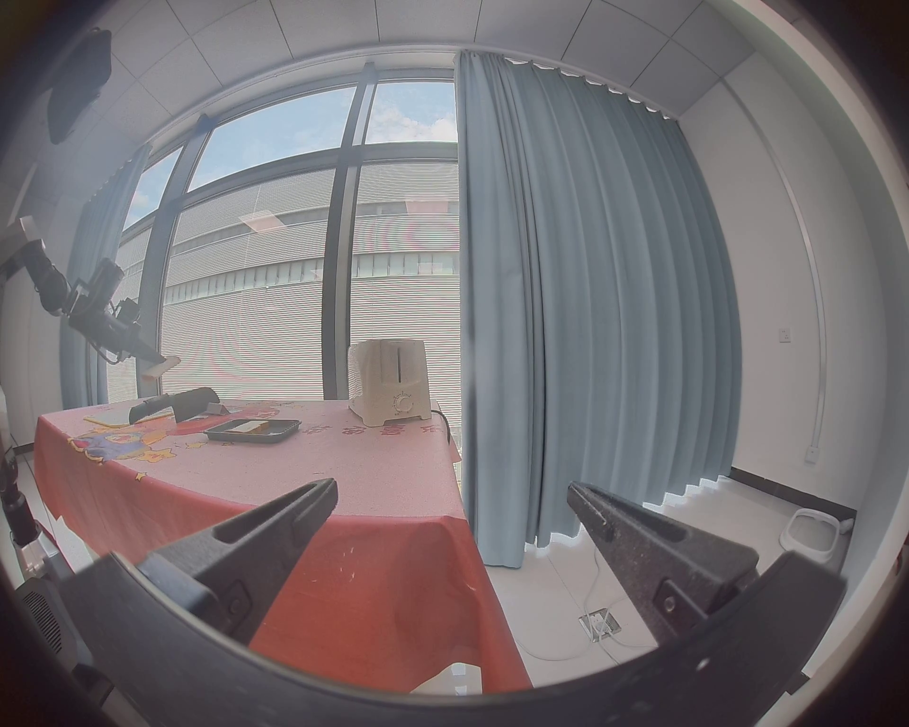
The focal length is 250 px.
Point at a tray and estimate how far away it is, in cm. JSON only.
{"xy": [272, 435], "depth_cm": 32.0}
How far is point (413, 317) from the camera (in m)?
1.07
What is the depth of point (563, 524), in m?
0.96
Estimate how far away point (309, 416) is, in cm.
50.2
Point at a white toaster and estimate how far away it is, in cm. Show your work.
Pixel: (386, 369)
Endpoints: (383, 339), (391, 419)
Size in pixels = sqrt((391 - 383)^2 + (419 - 339)^2) = 80 px
Physical size ≈ 15.1 cm
Distance from the camera = focal length * physical size / size in pixels = 250 * 15.1 / 80 = 47.2 cm
